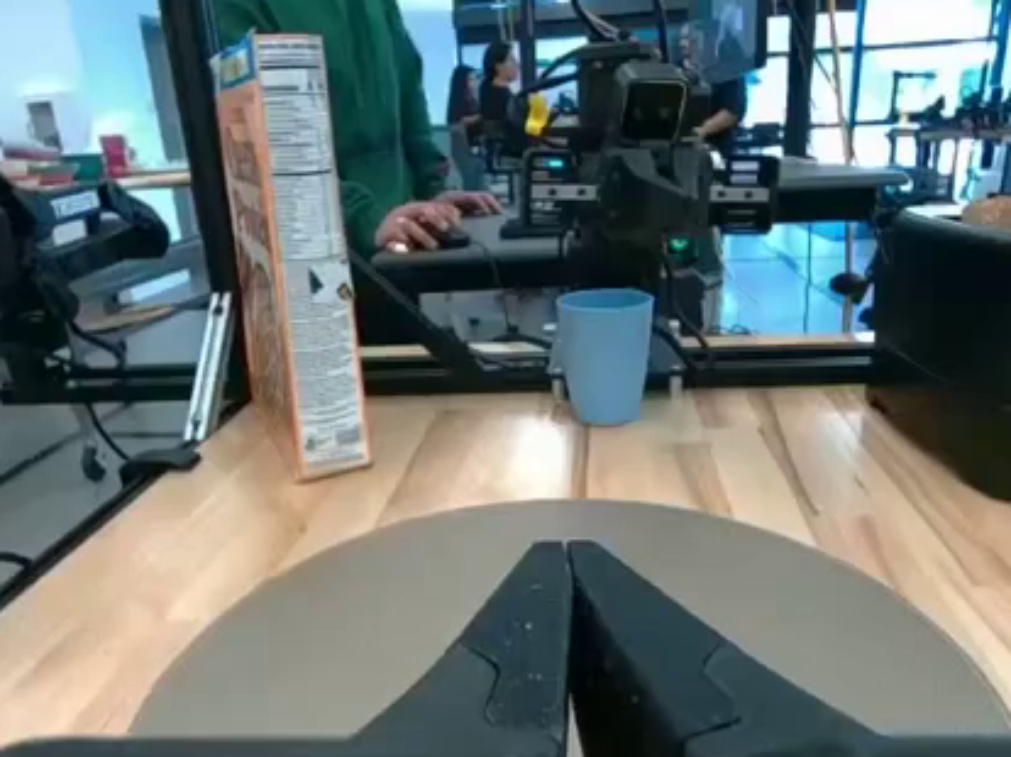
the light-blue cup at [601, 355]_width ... 0.081 metres
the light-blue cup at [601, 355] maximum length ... 0.125 metres
